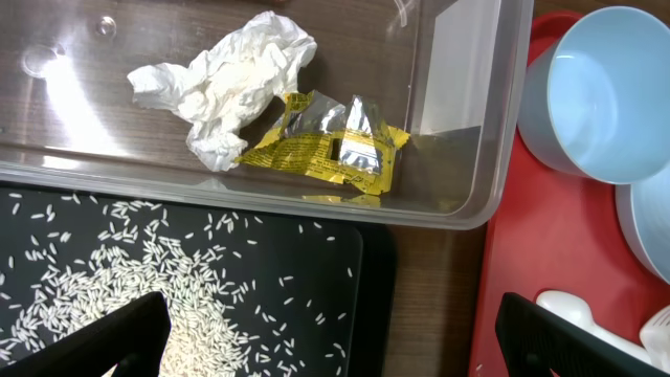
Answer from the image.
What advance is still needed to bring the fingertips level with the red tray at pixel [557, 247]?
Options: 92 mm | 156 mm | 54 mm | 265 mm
156 mm
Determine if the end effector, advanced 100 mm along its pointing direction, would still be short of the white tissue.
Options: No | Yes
Yes
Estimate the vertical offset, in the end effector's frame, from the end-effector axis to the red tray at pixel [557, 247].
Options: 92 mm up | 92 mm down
92 mm down
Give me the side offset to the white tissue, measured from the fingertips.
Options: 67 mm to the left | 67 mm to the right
67 mm to the left
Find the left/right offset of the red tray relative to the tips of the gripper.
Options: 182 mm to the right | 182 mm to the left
182 mm to the right
